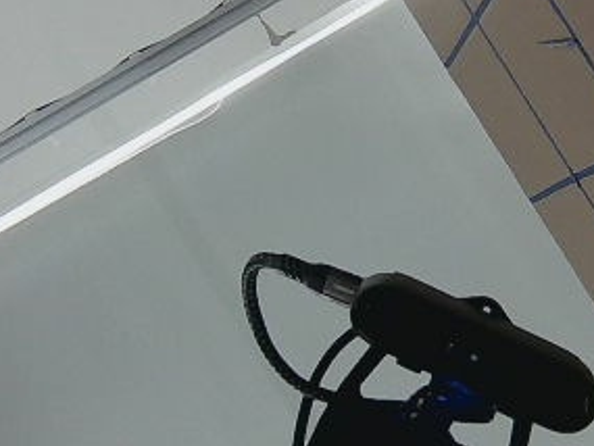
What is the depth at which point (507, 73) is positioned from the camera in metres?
1.23

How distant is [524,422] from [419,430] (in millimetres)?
36

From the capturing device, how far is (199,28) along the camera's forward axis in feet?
5.38

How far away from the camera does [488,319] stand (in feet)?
1.04

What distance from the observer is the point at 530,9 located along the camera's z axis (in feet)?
3.44

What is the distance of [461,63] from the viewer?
4.562ft

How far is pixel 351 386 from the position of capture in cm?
36.8

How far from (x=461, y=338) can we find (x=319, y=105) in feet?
7.82

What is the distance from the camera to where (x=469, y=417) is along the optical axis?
32.1 centimetres

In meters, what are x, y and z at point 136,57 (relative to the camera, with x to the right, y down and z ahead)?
(-0.259, -0.269, 1.617)

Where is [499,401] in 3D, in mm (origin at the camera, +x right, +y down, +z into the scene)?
(67, 59, 316)

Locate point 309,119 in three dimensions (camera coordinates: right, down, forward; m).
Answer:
(0.036, -0.282, 2.670)

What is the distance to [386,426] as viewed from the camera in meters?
0.34

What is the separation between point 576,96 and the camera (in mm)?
1065
